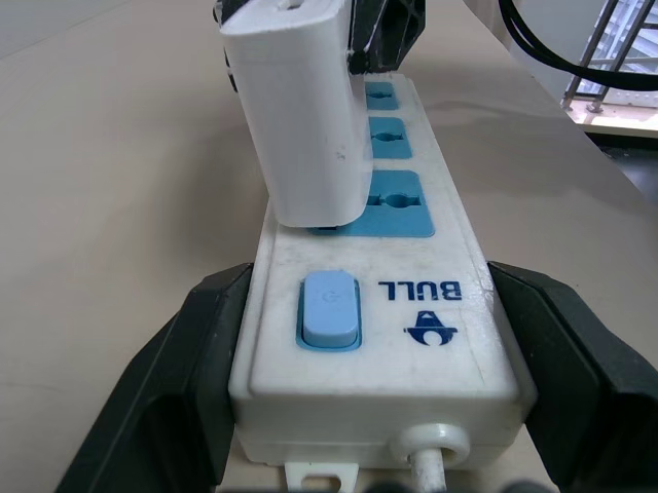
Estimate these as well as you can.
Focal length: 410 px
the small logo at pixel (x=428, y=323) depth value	8.4 cm
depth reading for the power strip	7.4 cm
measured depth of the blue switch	8.2 cm
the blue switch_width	1.2 cm
